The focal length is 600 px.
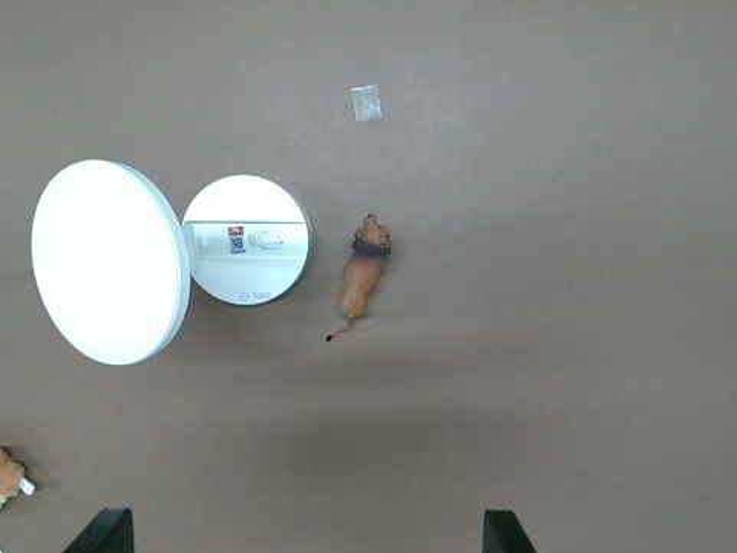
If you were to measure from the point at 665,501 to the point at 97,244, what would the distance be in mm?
566

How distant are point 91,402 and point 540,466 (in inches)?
17.92

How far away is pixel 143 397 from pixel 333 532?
9.32 inches

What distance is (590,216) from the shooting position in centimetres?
56.0

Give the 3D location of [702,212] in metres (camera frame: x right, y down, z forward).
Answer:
(0.308, -0.059, 0.558)

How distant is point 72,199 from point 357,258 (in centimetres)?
23.9

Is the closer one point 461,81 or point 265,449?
point 461,81

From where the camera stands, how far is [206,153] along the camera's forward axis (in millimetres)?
563

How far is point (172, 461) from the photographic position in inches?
23.29

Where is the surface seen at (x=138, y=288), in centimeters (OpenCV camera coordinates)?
(-12.8, 0.7, 32.5)

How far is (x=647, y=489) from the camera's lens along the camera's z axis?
22.93 inches

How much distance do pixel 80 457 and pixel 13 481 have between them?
70 mm

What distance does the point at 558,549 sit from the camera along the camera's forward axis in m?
0.590

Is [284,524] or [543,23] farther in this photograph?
[284,524]

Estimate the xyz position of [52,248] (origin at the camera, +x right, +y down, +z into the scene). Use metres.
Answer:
(-0.187, -0.016, 0.344)

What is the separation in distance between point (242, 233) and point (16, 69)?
27.3cm

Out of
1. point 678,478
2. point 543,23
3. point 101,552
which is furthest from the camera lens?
point 678,478

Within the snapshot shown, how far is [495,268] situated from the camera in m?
0.567

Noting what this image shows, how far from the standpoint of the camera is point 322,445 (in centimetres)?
58.6

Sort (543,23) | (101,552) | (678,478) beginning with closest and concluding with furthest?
(101,552) → (543,23) → (678,478)

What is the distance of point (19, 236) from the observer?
574 millimetres

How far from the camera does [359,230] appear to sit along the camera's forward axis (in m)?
0.512
